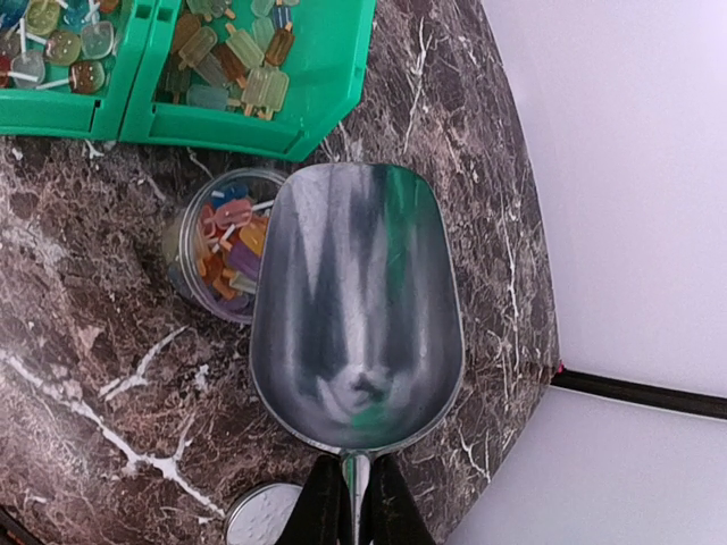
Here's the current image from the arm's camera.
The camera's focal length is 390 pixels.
farther one between the spot at 100,430 and the spot at 646,135	The spot at 646,135
the spot at 347,32 camera depth	195 millimetres
the spot at 398,506 ↔ the spot at 290,253 distance	73 millimetres
d(the spot at 646,135, the spot at 347,32)	463 millimetres
estimated 3D distance, the spot at 536,40 to the spot at 100,430	652 millimetres
deeper of the spot at 398,506 and the spot at 290,253	The spot at 290,253
measured depth of the spot at 536,40	446 millimetres
